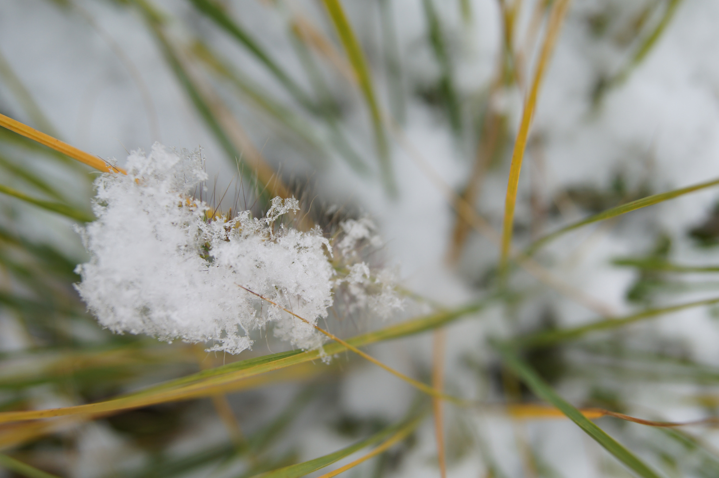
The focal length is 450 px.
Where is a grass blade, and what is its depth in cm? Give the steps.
Pixel: (257, 95)
Edges: (192, 45), (321, 146)
Size in the image = √((321 − 192)² + (146 − 45)²) = 164 px
True size ≈ 3.2 cm
Depth = focal length × true size / size in the image = 450 × 3.2 / 164 = 8.8 cm
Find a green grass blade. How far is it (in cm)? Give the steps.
Pixel: (188, 85)
Edges: (138, 1), (234, 159)
Size in the image = √((234 − 138)² + (159 − 1)²) = 185 px
True size ≈ 3.4 cm
Depth = focal length × true size / size in the image = 450 × 3.4 / 185 = 8.3 cm
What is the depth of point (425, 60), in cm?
9.6
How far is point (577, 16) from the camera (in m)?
0.089
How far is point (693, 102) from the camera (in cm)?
8.5
